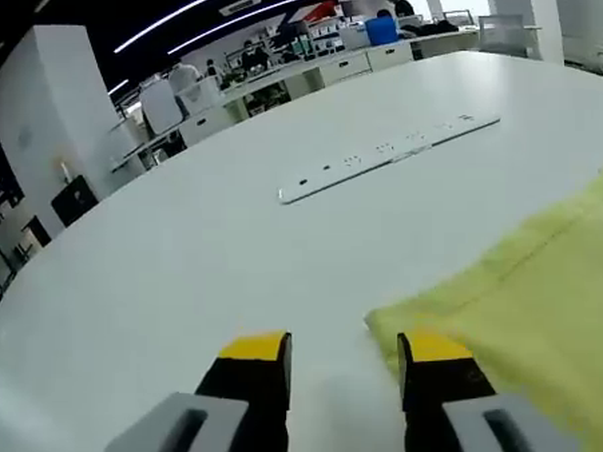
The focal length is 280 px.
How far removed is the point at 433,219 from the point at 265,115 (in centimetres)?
65.7

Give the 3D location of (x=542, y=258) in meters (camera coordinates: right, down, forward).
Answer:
(0.144, 0.022, 0.125)

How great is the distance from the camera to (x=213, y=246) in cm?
29.2

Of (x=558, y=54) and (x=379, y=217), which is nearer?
(x=379, y=217)

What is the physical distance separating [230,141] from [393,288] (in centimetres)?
59.1

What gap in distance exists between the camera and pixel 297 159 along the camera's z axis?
39.4 centimetres

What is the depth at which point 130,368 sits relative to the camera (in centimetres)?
19.0

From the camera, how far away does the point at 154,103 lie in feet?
5.468

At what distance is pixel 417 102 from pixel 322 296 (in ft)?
1.299

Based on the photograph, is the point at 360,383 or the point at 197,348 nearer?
the point at 360,383

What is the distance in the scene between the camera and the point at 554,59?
221.6 cm

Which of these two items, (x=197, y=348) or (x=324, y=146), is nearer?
(x=197, y=348)

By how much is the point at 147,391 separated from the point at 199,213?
25.7cm

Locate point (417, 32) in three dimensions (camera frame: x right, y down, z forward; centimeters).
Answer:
(95.5, -169.7, 189.7)

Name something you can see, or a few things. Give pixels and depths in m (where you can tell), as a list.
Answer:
- white table (170, 249): 0.328 m
- yellow garment (596, 289)
- long white strip (389, 153): 0.305 m

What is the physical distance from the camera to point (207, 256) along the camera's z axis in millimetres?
281

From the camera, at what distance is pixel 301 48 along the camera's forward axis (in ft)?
14.296

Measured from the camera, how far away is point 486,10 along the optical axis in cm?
301.9
